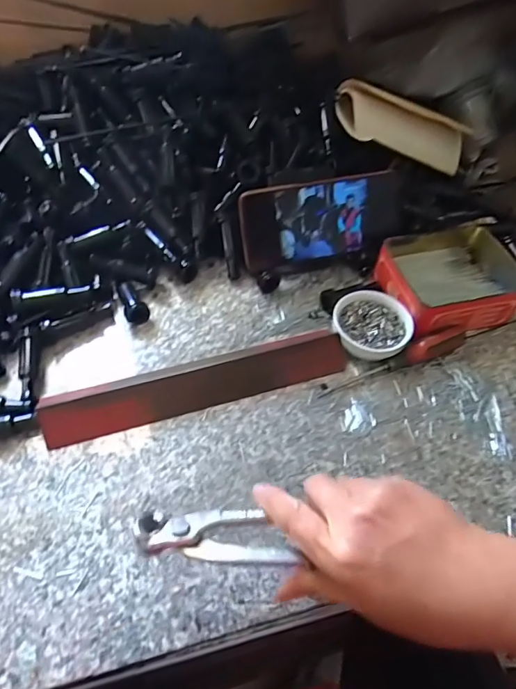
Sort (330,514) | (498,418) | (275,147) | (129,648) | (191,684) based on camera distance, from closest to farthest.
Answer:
(330,514) → (129,648) → (498,418) → (275,147) → (191,684)

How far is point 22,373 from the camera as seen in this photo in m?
0.401

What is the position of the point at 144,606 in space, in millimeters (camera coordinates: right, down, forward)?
(-75, 173, 312)

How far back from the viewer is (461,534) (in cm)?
25.4

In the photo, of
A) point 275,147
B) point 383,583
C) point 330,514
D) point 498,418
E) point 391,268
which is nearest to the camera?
point 383,583

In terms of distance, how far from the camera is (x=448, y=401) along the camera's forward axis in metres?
0.421

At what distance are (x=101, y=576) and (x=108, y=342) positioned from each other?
31.4 centimetres

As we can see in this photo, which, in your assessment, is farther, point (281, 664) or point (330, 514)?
point (281, 664)

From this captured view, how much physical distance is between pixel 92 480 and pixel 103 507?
0.91 inches

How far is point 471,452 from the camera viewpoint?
395mm

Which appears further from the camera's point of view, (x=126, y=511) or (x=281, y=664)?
(x=281, y=664)

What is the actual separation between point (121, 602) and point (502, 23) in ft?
2.456

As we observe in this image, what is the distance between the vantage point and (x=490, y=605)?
0.755ft

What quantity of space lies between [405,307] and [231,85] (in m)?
0.309

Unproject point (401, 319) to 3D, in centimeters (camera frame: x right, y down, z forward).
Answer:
(13.6, -2.3, 44.8)

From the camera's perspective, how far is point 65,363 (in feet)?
1.843

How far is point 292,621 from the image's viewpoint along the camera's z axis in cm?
31.7

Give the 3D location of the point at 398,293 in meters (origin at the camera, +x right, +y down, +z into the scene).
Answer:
(0.138, -0.050, 0.462)

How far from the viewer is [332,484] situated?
0.958 ft

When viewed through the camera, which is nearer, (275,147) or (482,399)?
(482,399)

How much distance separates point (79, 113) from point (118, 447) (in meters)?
0.353

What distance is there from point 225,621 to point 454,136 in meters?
0.633

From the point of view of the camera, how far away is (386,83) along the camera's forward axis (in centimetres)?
57.8
